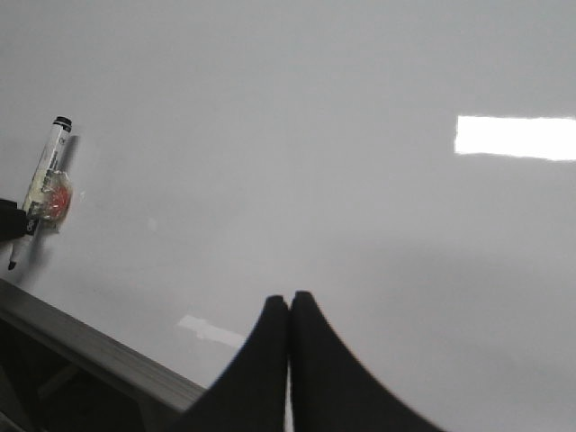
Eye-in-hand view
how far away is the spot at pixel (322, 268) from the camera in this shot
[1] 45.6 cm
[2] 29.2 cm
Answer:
[2]
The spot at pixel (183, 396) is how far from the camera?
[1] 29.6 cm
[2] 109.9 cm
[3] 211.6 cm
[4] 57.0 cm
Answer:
[1]
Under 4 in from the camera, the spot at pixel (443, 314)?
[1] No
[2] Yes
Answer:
[1]
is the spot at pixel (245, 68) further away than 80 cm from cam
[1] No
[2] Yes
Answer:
[1]
